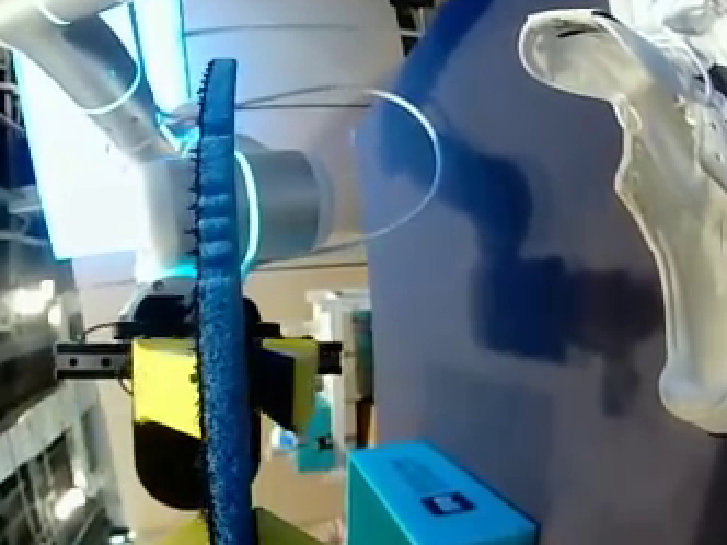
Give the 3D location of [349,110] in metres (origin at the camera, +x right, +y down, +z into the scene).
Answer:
(-0.038, -0.808, 2.227)

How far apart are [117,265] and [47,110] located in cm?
92.4

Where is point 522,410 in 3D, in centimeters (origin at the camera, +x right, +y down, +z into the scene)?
(18.7, 14.7, 49.1)

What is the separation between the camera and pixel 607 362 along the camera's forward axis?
361 millimetres

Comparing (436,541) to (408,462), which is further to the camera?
(408,462)

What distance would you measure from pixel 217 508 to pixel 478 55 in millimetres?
573

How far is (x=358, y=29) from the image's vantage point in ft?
7.272

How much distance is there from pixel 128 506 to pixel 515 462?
2726mm

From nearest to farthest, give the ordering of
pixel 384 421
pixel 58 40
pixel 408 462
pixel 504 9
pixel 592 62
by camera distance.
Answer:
1. pixel 592 62
2. pixel 58 40
3. pixel 504 9
4. pixel 408 462
5. pixel 384 421

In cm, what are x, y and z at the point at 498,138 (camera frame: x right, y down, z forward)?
(16.3, -15.6, 51.4)

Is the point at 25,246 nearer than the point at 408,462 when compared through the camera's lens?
No

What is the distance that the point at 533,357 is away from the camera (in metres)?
0.475

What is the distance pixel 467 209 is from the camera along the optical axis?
60.8 centimetres

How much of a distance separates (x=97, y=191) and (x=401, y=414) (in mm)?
1405

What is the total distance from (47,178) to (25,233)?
461.3cm

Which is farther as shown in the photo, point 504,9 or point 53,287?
point 53,287

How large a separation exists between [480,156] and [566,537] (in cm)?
43.6

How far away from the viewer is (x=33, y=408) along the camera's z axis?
14.772ft

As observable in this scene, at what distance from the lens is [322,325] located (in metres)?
1.972

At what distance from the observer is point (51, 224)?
1.525m

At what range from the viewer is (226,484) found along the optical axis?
6.9 cm

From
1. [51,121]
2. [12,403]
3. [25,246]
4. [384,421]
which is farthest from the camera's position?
[25,246]

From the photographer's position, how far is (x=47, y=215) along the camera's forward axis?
1.506m
